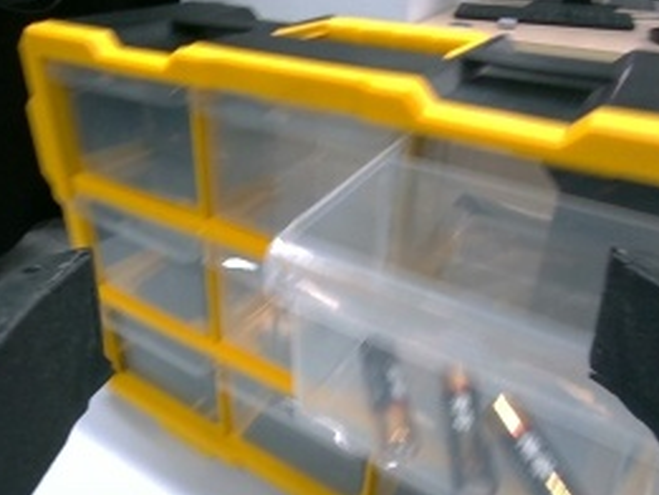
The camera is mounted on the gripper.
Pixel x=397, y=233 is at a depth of 226 mm.
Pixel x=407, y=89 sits 218 mm from the camera.
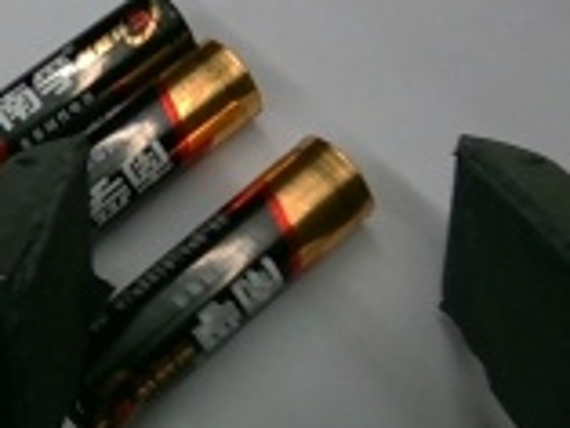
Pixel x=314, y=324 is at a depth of 109 mm.
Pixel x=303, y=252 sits 109 mm from the camera.
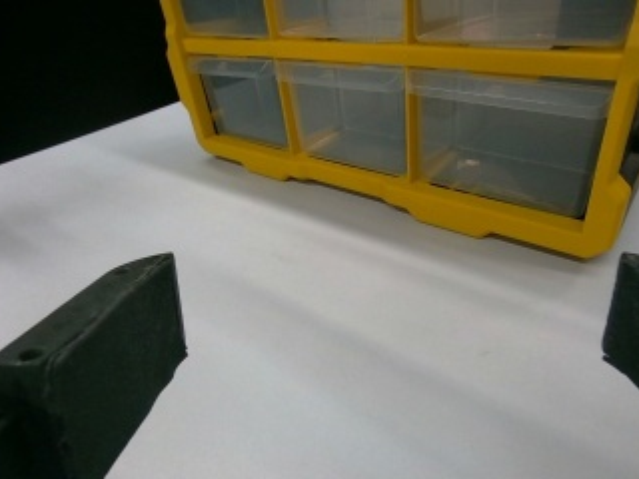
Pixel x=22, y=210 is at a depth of 430 mm.
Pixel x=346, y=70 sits 298 mm from the camera.
